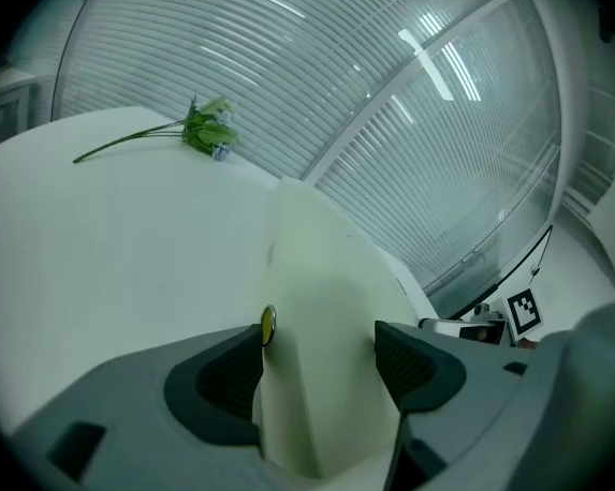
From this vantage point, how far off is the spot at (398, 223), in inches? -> 23.7 inches
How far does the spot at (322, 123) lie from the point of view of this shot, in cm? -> 35.9 centimeters
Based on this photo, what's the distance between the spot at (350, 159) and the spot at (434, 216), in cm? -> 47.1 centimeters
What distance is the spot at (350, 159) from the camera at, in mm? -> 431 millimeters
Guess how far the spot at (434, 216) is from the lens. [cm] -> 58.8 centimeters
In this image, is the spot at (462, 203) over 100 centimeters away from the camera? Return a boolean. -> false
